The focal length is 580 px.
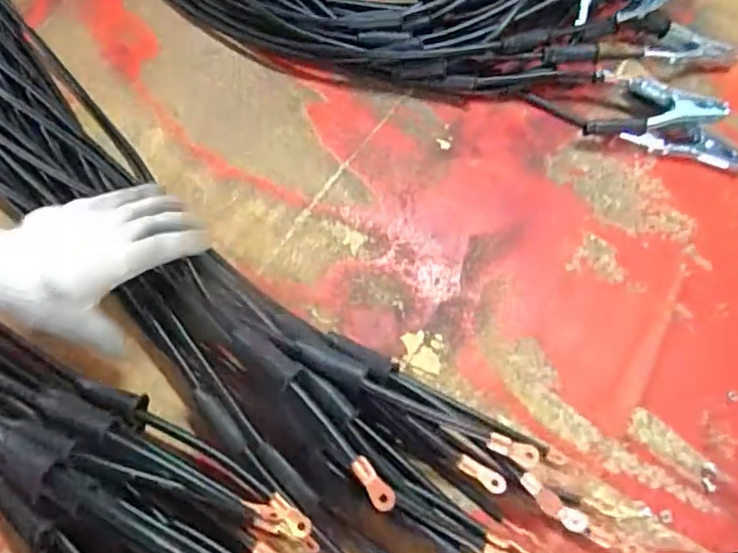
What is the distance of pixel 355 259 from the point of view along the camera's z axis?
58.3 centimetres

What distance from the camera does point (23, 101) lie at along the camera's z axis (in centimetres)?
59.2

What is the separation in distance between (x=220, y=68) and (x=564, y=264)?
1.443 ft

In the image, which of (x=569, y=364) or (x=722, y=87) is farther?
(x=722, y=87)

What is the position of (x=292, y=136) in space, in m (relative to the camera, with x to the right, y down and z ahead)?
(-0.085, -0.155, 0.625)

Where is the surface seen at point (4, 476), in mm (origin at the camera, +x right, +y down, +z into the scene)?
(-263, 141, 427)

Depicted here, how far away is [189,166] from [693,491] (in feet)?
1.804

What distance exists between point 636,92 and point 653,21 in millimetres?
127

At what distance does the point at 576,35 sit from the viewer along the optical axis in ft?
2.178

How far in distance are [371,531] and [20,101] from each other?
546 mm

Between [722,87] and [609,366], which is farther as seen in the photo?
[722,87]

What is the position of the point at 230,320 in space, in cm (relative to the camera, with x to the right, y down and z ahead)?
(-11.0, 3.3, 46.4)

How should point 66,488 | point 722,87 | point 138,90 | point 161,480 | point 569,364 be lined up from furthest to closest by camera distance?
point 722,87 > point 138,90 > point 569,364 > point 161,480 > point 66,488

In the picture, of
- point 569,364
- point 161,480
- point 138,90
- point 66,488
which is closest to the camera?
point 66,488

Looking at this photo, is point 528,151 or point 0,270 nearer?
point 0,270

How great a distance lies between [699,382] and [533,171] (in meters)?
0.254

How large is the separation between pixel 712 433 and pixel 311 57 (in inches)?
21.33

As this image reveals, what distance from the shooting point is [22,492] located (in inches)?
16.46

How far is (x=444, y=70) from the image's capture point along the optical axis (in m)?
0.632

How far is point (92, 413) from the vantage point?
450 millimetres

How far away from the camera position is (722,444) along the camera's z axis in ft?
1.783

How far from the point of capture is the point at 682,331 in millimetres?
580

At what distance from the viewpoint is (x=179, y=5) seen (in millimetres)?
689
